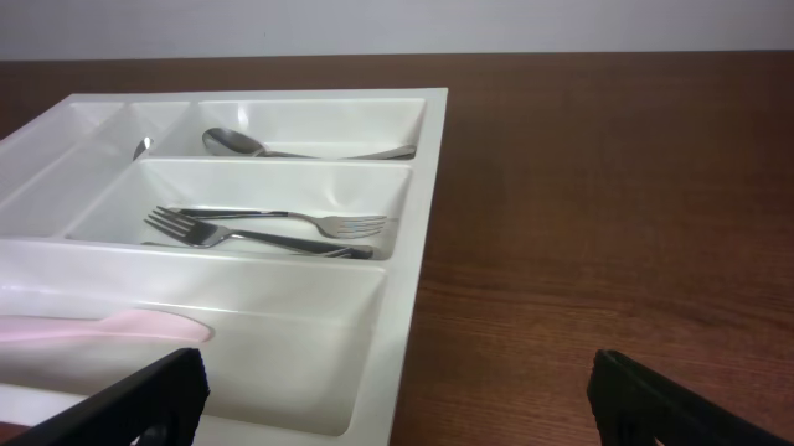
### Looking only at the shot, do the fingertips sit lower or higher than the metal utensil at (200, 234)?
Lower

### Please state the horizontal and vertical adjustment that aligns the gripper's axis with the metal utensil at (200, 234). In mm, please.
Left by 163 mm and down by 78 mm

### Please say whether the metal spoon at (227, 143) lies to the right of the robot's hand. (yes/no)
No

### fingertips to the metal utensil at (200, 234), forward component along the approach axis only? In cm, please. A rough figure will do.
Approx. 23 cm

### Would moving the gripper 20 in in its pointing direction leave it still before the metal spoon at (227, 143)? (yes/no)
No

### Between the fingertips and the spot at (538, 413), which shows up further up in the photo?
The fingertips

